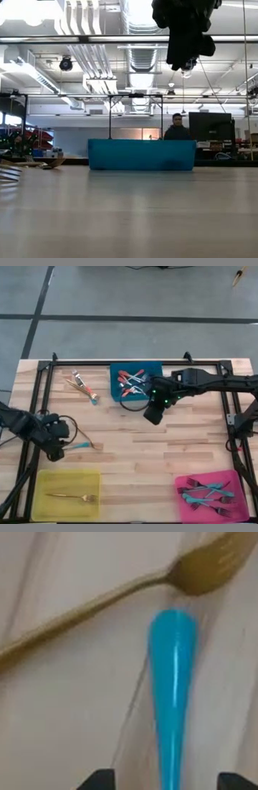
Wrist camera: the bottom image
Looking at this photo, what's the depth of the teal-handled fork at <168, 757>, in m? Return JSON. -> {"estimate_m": 0.187}
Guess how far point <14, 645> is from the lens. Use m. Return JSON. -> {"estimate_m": 0.193}
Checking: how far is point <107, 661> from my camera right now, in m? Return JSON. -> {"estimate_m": 0.196}
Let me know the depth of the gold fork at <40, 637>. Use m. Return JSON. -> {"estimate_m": 0.195}
